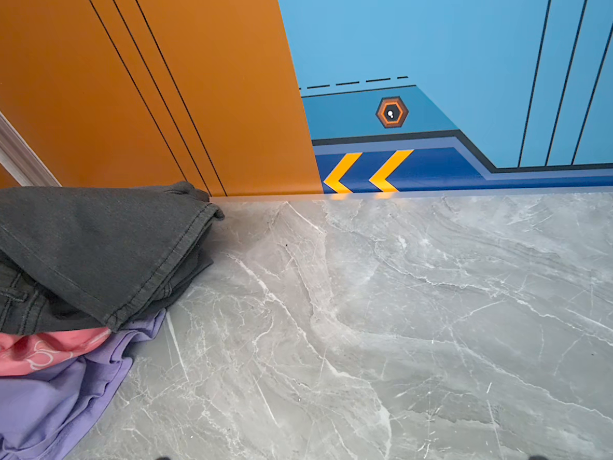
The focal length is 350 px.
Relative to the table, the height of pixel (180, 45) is 22.7 centimetres.
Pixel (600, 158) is 2.3 centimetres above the table.
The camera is 33.7 centimetres above the table.
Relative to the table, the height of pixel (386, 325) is 0.0 centimetres.
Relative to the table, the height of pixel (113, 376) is 0.0 centimetres.
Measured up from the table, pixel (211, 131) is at 10.5 centimetres.
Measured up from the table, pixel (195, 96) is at 16.0 centimetres.
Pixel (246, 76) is 17.8 centimetres above the table.
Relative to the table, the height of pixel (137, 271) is 8.4 centimetres.
